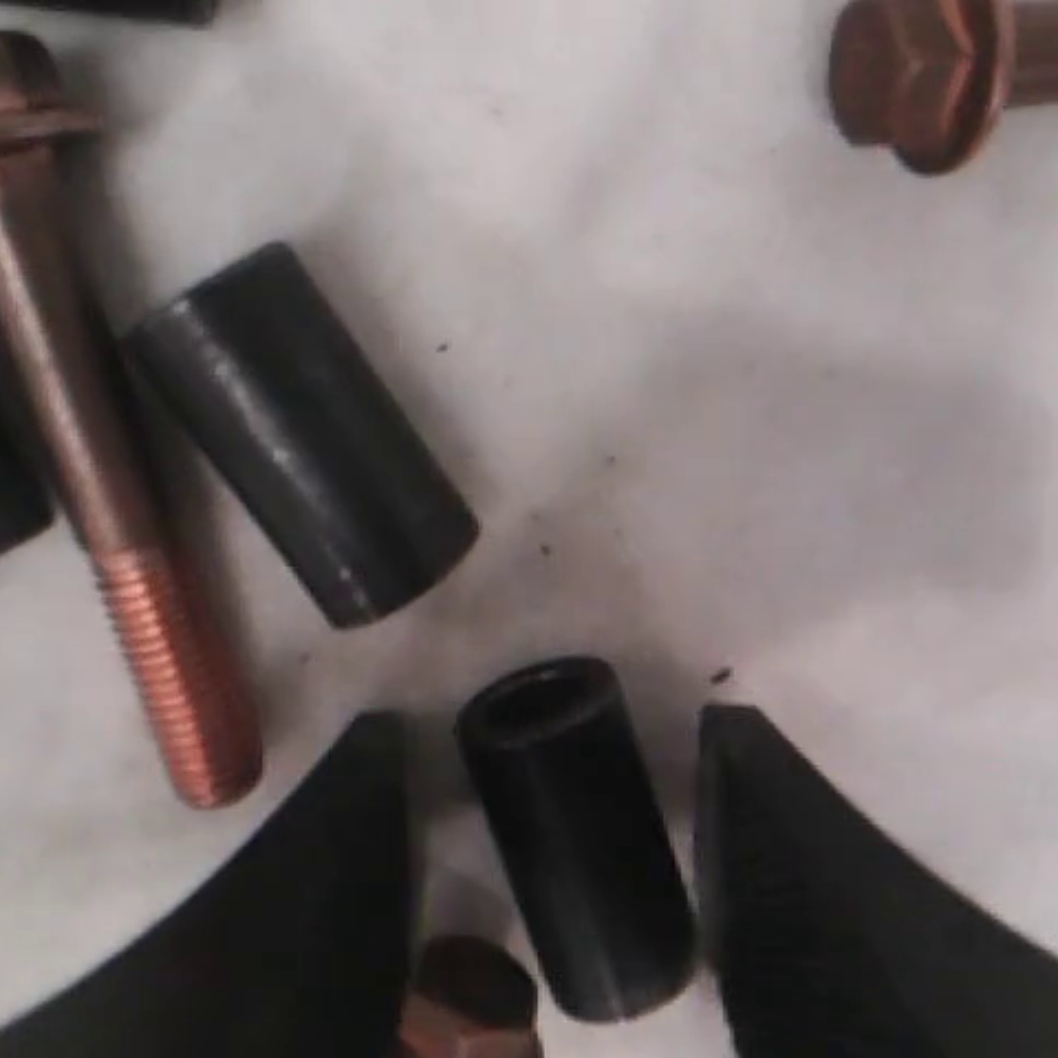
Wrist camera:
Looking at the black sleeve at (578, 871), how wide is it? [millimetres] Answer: Best guess: 18 mm.
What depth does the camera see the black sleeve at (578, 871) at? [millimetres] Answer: I'd say 113 mm.
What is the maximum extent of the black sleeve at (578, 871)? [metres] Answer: Estimated 0.038 m.
